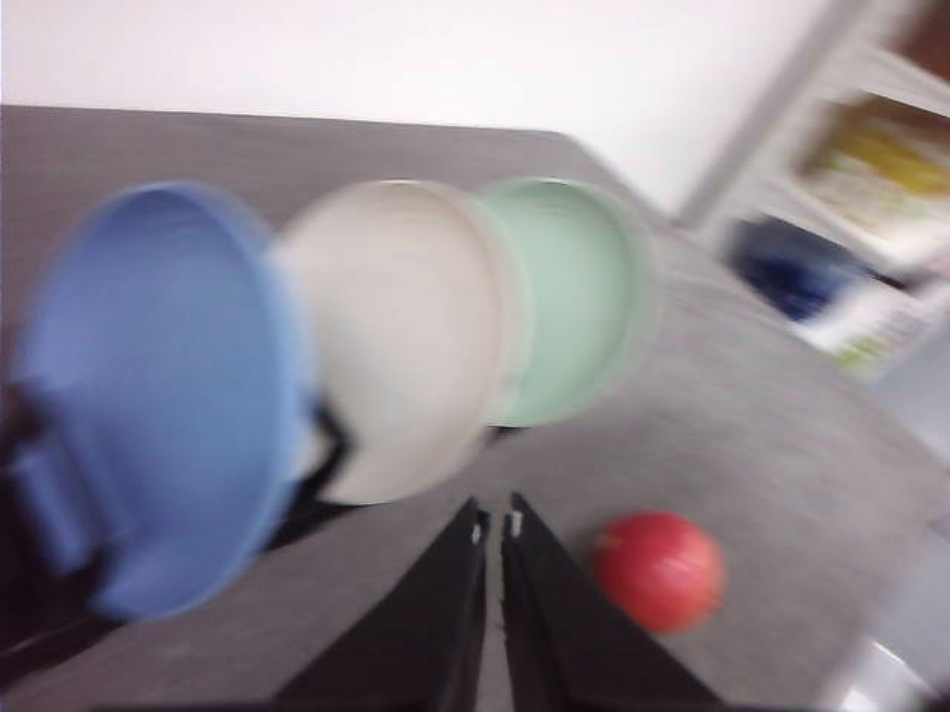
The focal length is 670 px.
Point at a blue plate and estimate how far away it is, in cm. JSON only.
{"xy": [164, 364], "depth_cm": 36.2}
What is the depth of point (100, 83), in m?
0.64
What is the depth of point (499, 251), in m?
0.40
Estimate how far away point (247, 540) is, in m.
0.29
